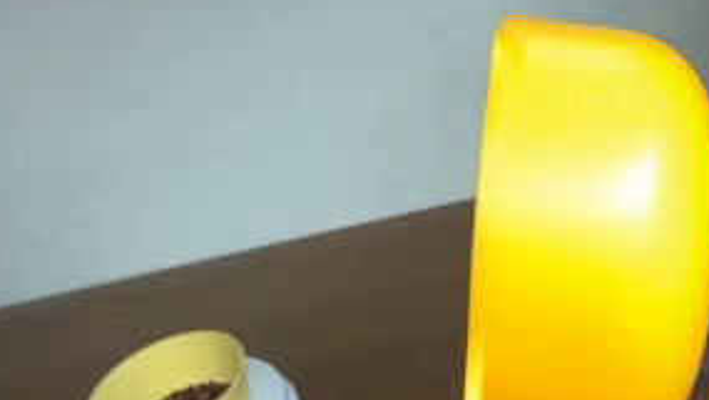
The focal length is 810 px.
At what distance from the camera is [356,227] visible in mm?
946

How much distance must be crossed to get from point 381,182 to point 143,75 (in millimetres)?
267

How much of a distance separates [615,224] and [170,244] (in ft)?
2.972

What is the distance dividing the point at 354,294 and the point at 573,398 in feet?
2.369

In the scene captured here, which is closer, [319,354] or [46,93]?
[319,354]

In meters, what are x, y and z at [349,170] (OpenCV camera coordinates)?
(-0.002, -0.031, 0.918)

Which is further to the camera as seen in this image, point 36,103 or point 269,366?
point 36,103

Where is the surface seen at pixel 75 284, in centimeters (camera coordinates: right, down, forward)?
(-31.9, 10.2, 99.3)

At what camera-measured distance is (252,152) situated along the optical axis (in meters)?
0.914

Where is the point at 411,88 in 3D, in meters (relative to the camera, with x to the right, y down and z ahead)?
(0.063, -0.116, 0.874)

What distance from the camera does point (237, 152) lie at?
3.000 ft

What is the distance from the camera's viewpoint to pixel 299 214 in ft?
3.094

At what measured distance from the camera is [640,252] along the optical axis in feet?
0.300

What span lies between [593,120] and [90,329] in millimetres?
871

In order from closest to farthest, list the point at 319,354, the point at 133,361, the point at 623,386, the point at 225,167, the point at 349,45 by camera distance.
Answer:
the point at 623,386, the point at 133,361, the point at 319,354, the point at 349,45, the point at 225,167

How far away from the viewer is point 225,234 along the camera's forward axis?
0.958 meters

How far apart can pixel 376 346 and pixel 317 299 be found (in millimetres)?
124

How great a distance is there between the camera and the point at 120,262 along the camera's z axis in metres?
0.977

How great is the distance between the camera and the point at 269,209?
941 millimetres

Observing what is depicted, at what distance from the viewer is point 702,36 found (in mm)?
832

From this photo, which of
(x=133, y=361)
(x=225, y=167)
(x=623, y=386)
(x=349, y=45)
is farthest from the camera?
(x=225, y=167)

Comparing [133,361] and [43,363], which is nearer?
[133,361]

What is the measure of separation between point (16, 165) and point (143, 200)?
13.1 cm
